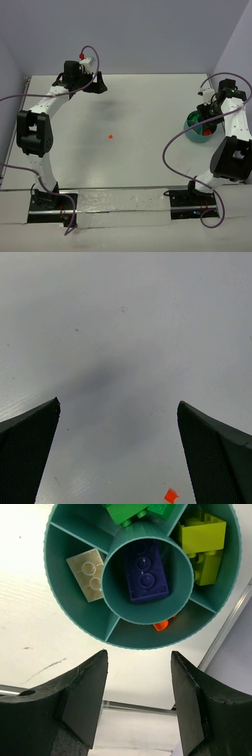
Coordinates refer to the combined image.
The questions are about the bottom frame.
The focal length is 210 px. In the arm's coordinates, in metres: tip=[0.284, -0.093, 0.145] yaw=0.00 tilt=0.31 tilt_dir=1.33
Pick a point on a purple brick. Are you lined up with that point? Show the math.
Purple brick: pixel (145, 573)
Spot straight below the gripper: (134, 585)
Error right in the image ≈ 0.009 m
Error up in the image ≈ 0.041 m
Image right, in the arm's axes = (cos(yaw), sin(yaw)) = (cos(0.00), sin(0.00)) = (1.000, 0.000)
Image up, in the arm's axes = (-sin(yaw), cos(yaw)) = (0.000, 1.000)
Move = error right * image right + error up * image up = 0.009 * (1.000, 0.000) + 0.041 * (0.000, 1.000) = (0.009, 0.041) m
Target = tip + move = (0.284, -0.093) + (0.009, 0.041) = (0.293, -0.052) m
Distance to move = sqrt(0.009^2 + 0.041^2) = 0.042 m
Lined up (within 0.02 m)? 0.042 >= 0.02, so no
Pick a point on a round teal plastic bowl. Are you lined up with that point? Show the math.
Round teal plastic bowl: pixel (129, 635)
Spot straight below the gripper: (134, 585)
Error right in the image ≈ -0.008 m
Error up in the image ≈ -0.023 m
Image right, in the arm's axes = (cos(yaw), sin(yaw)) = (cos(0.00), sin(0.00)) = (1.000, 0.000)
Image up, in the arm's axes = (-sin(yaw), cos(yaw)) = (0.000, 1.000)
Move = error right * image right + error up * image up = -0.008 * (1.000, 0.000) + (-0.023) * (0.000, 1.000) = (-0.008, -0.023) m
Target = tip + move = (0.284, -0.093) + (-0.008, -0.023) = (0.276, -0.116) m
Distance to move = sqrt((-0.008)^2 + (-0.023)^2) = 0.024 m
Lined up (within 0.02 m)? 0.024 >= 0.02, so no
